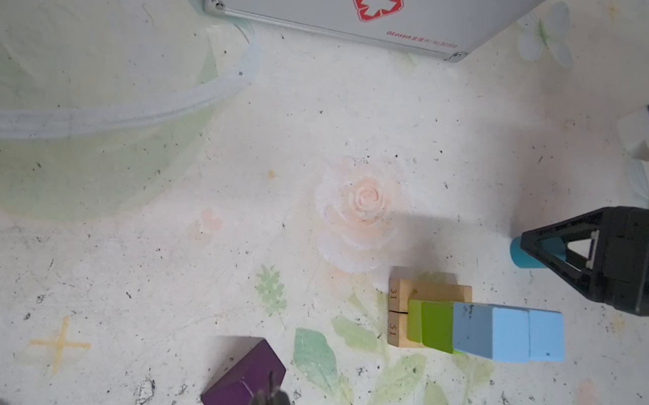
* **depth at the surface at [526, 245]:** 34.6 cm
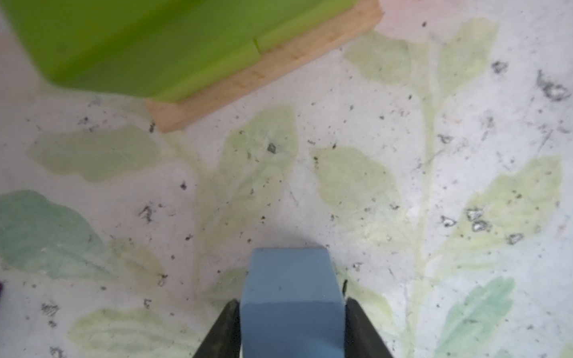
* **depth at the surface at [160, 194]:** 10.2 cm
